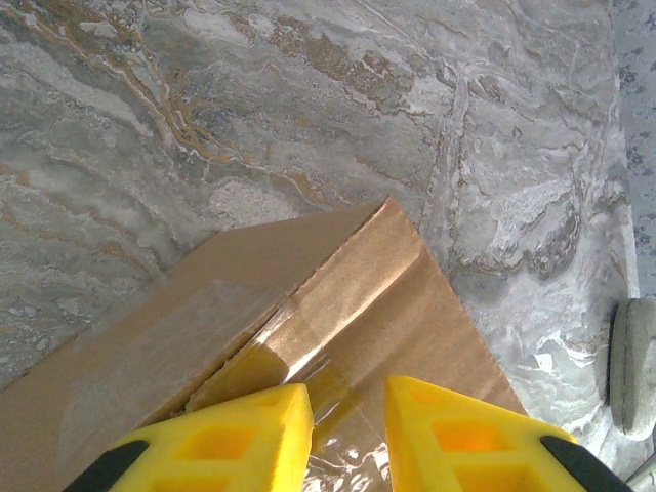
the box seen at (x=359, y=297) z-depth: 9.9 centimetres
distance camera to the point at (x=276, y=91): 25.9 centimetres
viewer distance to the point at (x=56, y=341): 19.5 centimetres
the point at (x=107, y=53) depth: 20.9 centimetres
